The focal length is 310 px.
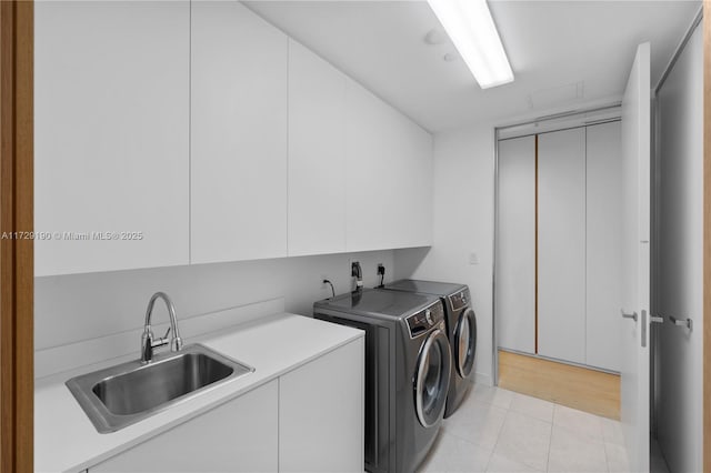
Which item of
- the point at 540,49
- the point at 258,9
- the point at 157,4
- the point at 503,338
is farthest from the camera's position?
the point at 503,338

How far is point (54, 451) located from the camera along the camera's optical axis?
0.73 meters

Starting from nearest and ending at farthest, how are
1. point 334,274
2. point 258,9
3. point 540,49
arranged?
point 258,9
point 540,49
point 334,274

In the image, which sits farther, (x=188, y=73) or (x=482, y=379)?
(x=482, y=379)

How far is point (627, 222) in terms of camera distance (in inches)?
70.8

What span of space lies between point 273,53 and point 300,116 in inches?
11.5

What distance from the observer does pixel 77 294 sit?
1169mm

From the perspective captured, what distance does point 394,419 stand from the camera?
158cm

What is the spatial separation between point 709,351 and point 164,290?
1.84 meters

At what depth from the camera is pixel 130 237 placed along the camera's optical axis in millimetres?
1014

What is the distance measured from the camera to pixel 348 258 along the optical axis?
250cm

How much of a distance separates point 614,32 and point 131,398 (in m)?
2.65

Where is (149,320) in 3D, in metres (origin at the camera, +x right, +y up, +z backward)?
(-0.78, -0.32, -1.17)

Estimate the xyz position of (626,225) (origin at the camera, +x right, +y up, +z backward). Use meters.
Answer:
(1.62, 0.06, -1.85)

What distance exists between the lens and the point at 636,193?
58.9 inches

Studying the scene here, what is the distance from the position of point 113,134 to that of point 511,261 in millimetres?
3359

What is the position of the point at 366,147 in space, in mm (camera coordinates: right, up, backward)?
(71, 599, -2068)

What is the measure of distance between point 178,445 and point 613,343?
137 inches

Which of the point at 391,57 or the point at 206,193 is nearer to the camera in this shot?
the point at 206,193

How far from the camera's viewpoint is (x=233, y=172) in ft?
4.23

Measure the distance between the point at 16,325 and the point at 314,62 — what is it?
1.68 m

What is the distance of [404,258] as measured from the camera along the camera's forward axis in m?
3.15

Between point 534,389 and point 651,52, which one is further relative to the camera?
point 534,389
